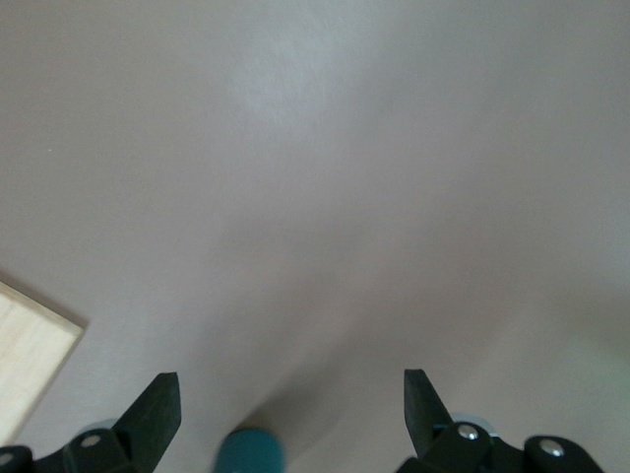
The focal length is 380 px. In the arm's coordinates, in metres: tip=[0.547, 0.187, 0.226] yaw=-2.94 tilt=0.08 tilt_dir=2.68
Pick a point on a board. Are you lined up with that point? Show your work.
Board: at (25, 366)
Where the gripper would land: (290, 262)
Gap right in the picture ~ -0.260 m
Gap up in the picture ~ -0.096 m
Picture right, in the arm's axes = (cos(yaw), sin(yaw)) = (cos(-2.94), sin(-2.94)) = (-0.980, -0.200)
Picture up, in the arm's axes = (-sin(yaw), cos(yaw)) = (0.200, -0.980)
Move = gap right * picture right + gap up * picture up = -0.260 * (-0.980, -0.200) + (-0.096) * (0.200, -0.980) = (0.236, 0.146) m
Target = tip + move = (0.547, 0.187) + (0.236, 0.146) = (0.783, 0.333) m
Length of the move = sqrt(0.236**2 + 0.146**2) = 0.278 m
Lined up (within 0.02 m)? 0.278 >= 0.02, so no
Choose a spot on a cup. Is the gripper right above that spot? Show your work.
Cup: at (248, 452)
Where the gripper would land: (290, 262)
Gap right in the picture ~ -0.046 m
Gap up in the picture ~ -0.185 m
Picture right, in the arm's axes = (cos(yaw), sin(yaw)) = (cos(-2.94), sin(-2.94)) = (-0.980, -0.200)
Picture up, in the arm's axes = (-sin(yaw), cos(yaw)) = (0.200, -0.980)
Move = gap right * picture right + gap up * picture up = -0.046 * (-0.980, -0.200) + (-0.185) * (0.200, -0.980) = (0.008, 0.191) m
Target = tip + move = (0.547, 0.187) + (0.008, 0.191) = (0.555, 0.378) m
Length of the move = sqrt(0.008**2 + 0.191**2) = 0.191 m
Lined up (within 0.02 m)? 0.191 >= 0.02, so no
